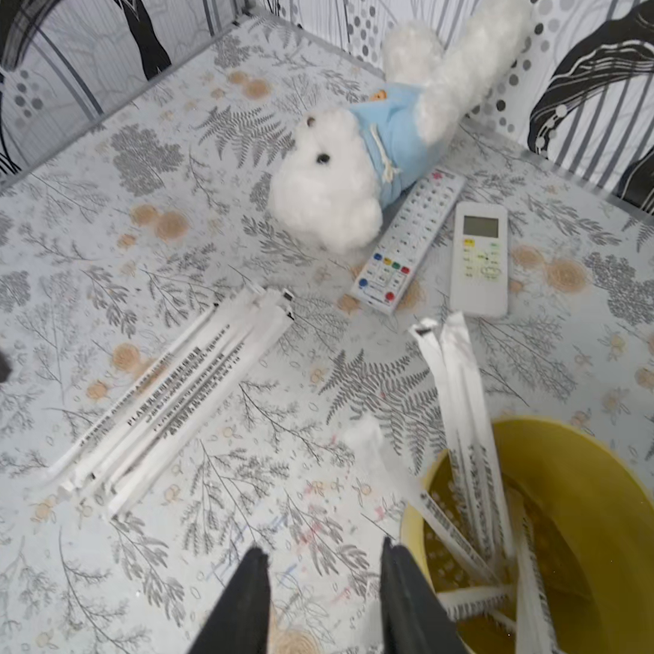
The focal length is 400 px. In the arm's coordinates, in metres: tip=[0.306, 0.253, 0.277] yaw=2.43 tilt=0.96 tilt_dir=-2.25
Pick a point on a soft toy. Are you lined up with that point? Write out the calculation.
Soft toy: at (369, 146)
Where the gripper would land, going straight down: (343, 571)
Gap right in the picture: about 0.032 m
Gap up in the picture: about 0.334 m
Picture right, in the arm's axes = (cos(yaw), sin(yaw)) = (cos(2.43), sin(2.43)) = (-0.757, 0.653)
Picture up, in the arm's axes = (-sin(yaw), cos(yaw)) = (-0.653, -0.757)
Move = gap right * picture right + gap up * picture up = 0.032 * (-0.757, 0.653) + 0.334 * (-0.653, -0.757) = (-0.242, -0.232) m
Goal = tip + move = (0.306, 0.253) + (-0.242, -0.232) = (0.064, 0.021) m
Length of the move = sqrt((-0.242)^2 + (-0.232)^2) = 0.335 m
Lined up (within 0.02 m)? 0.335 >= 0.02, so no
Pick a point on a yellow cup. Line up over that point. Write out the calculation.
Yellow cup: at (605, 552)
Where the gripper would land, going straight down: (343, 571)
Gap right in the picture: about 0.147 m
Gap up in the picture: about 0.010 m
Picture right, in the arm's axes = (cos(yaw), sin(yaw)) = (cos(2.43), sin(2.43)) = (-0.757, 0.653)
Picture up, in the arm's axes = (-sin(yaw), cos(yaw)) = (-0.653, -0.757)
Move = gap right * picture right + gap up * picture up = 0.147 * (-0.757, 0.653) + 0.010 * (-0.653, -0.757) = (-0.118, 0.088) m
Goal = tip + move = (0.306, 0.253) + (-0.118, 0.088) = (0.188, 0.341) m
Length of the move = sqrt((-0.118)^2 + 0.088^2) = 0.147 m
Lined up before the move (within 0.02 m)? 0.147 >= 0.02, so no
